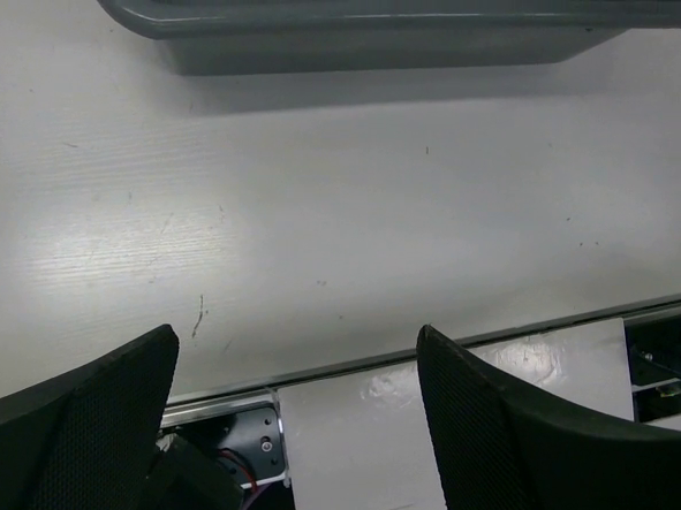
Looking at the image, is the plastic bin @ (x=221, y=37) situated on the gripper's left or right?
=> left
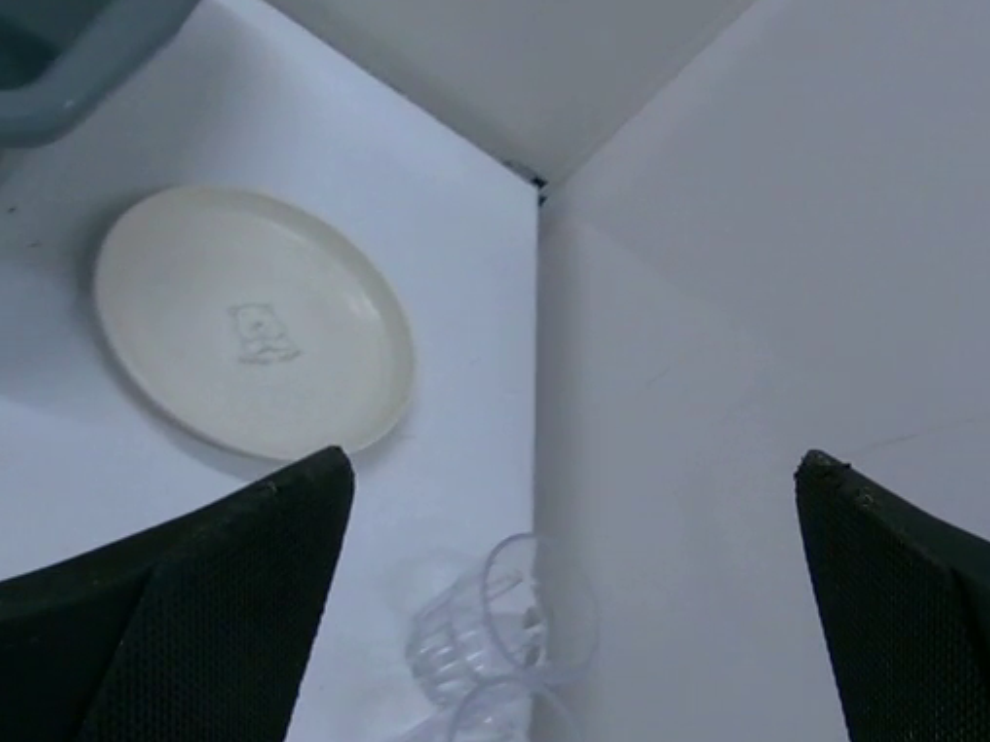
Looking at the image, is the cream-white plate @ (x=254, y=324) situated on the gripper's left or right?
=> left
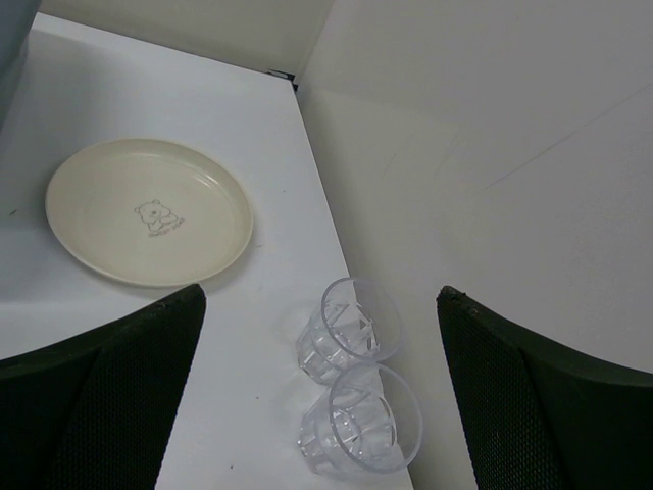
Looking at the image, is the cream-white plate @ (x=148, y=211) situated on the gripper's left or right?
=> left
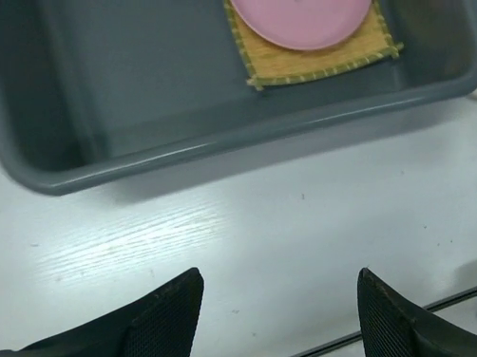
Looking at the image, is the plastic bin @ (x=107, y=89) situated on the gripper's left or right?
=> left
